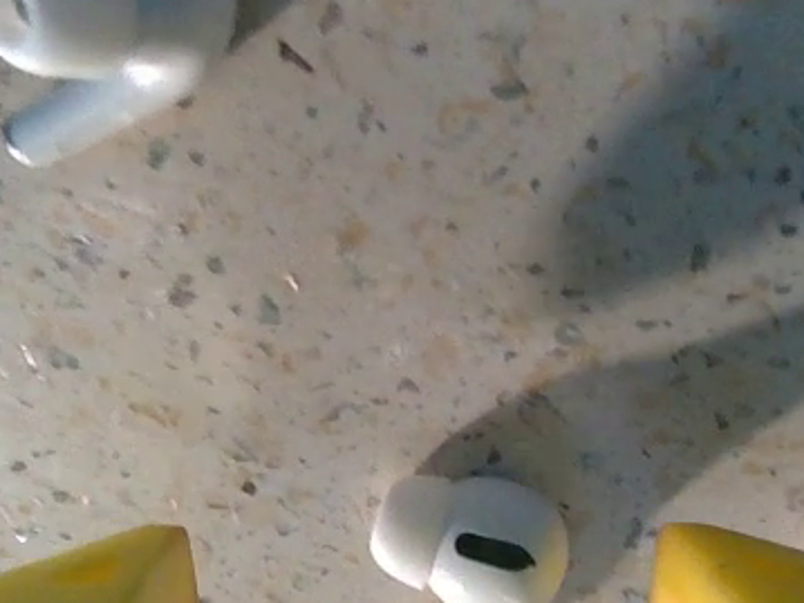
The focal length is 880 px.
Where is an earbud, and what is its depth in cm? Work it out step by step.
Pixel: (478, 539)
Opposite edges: (422, 588), (559, 516)
Size in the image = √((559 - 422)² + (588 - 516)²) = 155 px
Actual size ≈ 1.8 cm
Distance = focal length · actual size / size in the image = 880 · 1.8 / 155 = 10.2 cm
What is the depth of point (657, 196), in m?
0.09
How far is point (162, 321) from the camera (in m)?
0.10
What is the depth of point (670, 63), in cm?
8.1
